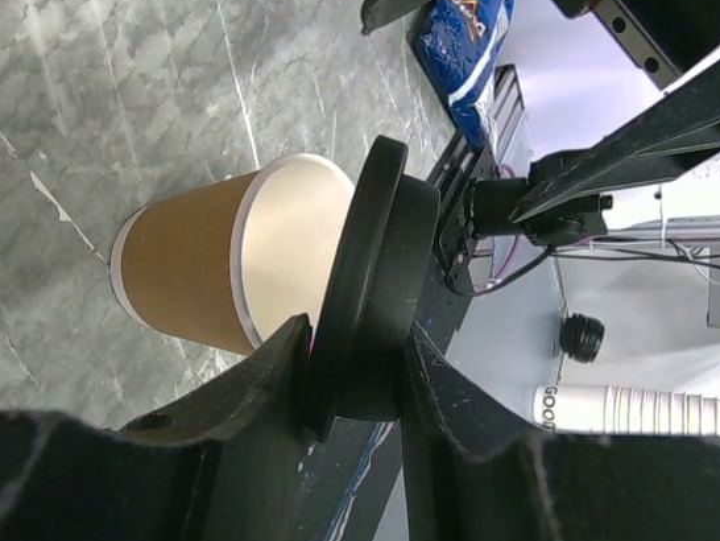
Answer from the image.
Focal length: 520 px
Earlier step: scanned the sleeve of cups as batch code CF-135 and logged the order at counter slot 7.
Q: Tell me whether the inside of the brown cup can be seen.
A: Yes, the pale inside of the brown cup is visible.
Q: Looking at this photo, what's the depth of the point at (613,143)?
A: about 151 mm
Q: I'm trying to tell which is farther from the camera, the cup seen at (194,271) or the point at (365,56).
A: the point at (365,56)
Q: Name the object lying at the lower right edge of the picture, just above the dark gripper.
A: It is a stack of white cups.
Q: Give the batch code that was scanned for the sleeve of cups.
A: The batch code scanned was CF-135.
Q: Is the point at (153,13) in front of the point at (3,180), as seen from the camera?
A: no
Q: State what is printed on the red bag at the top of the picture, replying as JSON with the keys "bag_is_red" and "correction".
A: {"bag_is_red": false, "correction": "The bag at the top is mostly blue, not red."}
